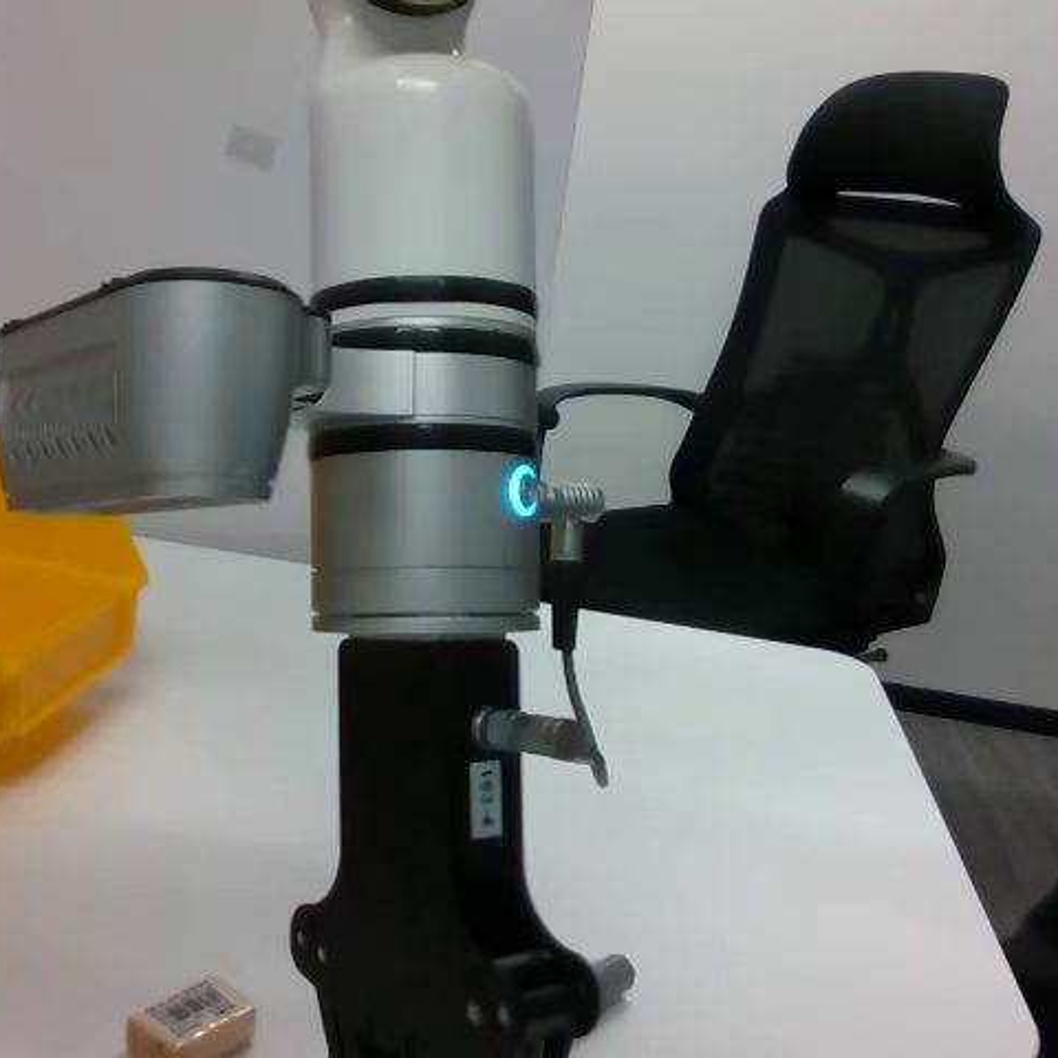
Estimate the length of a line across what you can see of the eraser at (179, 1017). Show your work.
Physical size ≈ 3.6 cm
Edges: (131, 1017), (254, 1017)
Size in the image = 254 − 131 = 123 px
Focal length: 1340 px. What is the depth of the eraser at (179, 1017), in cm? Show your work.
Depth = focal length × physical size / size in the image = 1340 × 3.6 / 123 = 39.2 cm
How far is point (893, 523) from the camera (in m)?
1.985
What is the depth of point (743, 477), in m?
2.294
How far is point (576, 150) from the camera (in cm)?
253.0
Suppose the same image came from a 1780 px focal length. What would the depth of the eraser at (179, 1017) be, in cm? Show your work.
Depth = focal length × physical size / size in the image = 1780 × 3.6 / 123 = 52.1 cm
